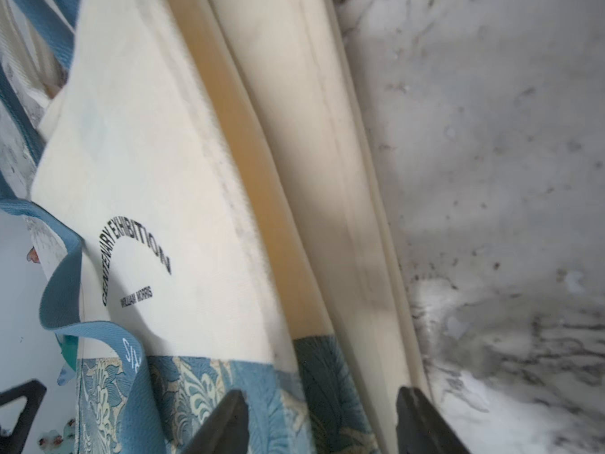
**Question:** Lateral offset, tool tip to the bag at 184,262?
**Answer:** 58mm left

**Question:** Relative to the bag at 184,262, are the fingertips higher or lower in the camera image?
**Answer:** lower

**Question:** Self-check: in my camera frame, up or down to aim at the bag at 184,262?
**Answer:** up

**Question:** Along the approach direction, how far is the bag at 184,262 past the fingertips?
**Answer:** 50mm

